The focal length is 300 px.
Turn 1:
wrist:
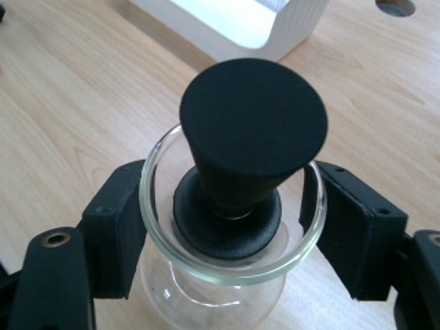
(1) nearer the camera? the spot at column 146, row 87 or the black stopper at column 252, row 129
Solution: black stopper at column 252, row 129
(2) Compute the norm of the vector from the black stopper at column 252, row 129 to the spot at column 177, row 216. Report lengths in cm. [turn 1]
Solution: 4.4
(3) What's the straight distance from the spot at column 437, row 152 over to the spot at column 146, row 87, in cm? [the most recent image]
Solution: 29.0
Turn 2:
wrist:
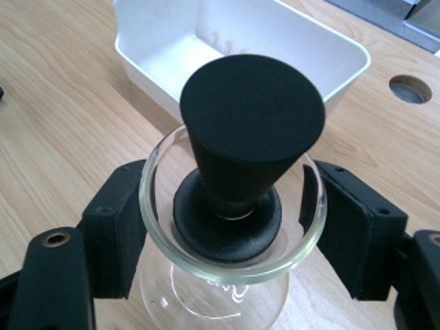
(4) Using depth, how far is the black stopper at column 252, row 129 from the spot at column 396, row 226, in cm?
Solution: 4.7
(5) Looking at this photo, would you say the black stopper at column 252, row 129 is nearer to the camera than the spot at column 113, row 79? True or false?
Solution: true
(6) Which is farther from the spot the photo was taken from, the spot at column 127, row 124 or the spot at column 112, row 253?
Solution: spot at column 127, row 124
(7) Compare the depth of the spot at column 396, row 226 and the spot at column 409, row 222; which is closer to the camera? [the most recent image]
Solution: spot at column 396, row 226
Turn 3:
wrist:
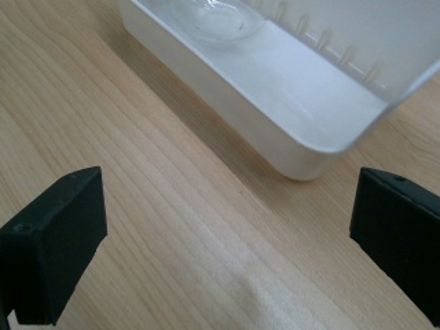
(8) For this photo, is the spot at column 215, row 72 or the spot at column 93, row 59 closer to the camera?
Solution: spot at column 215, row 72
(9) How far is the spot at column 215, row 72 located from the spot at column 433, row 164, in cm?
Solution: 17.1
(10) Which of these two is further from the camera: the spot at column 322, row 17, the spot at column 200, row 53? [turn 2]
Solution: spot at column 322, row 17
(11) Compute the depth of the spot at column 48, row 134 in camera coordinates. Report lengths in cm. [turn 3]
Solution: 20.2
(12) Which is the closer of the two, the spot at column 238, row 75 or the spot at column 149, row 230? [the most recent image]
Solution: spot at column 149, row 230
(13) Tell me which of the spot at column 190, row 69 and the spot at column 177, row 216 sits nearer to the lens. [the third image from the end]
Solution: spot at column 177, row 216
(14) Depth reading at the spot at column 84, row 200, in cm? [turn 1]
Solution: 24.6
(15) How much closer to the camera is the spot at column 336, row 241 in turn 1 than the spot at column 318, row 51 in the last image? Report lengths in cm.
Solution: 17.8
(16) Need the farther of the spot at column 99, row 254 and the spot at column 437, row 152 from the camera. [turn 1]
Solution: spot at column 437, row 152
